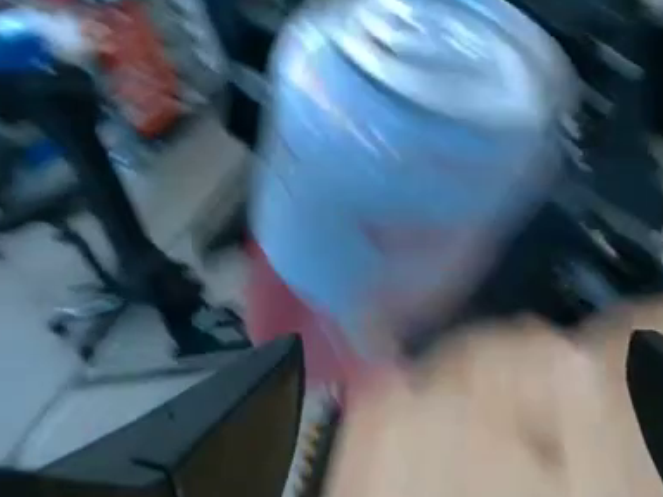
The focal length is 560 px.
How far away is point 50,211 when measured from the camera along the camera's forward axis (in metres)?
2.729

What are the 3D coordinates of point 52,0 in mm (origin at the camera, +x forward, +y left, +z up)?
(4089, 1843, 1661)

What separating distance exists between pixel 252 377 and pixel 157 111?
470.0 centimetres

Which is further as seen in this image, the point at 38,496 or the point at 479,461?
the point at 479,461

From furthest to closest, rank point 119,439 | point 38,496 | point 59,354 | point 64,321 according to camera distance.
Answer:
point 64,321 > point 59,354 > point 119,439 > point 38,496

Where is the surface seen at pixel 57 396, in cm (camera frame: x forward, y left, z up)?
(236.9, 106.7, -58.8)

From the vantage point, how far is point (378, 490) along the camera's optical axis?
0.537 metres

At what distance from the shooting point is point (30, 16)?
409.6 cm

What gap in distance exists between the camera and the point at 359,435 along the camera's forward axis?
60.5cm

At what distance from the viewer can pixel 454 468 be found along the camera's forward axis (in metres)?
0.525

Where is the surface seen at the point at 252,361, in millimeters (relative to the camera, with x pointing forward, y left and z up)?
(93, 12, -18)

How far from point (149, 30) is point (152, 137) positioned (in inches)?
30.48

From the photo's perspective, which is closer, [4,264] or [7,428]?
[7,428]

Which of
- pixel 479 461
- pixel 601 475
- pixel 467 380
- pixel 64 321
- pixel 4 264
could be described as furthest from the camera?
pixel 4 264

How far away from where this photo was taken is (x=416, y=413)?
1.977ft

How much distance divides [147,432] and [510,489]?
0.494 m

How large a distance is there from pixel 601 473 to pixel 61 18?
179.07 inches

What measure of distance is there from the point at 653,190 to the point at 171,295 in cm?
61.2

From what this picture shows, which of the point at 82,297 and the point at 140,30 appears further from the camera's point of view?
the point at 140,30

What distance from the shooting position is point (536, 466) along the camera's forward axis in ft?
1.622

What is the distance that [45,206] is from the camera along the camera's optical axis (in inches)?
106.35

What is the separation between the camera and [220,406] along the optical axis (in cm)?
7.6

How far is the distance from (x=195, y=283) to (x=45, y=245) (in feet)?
11.228
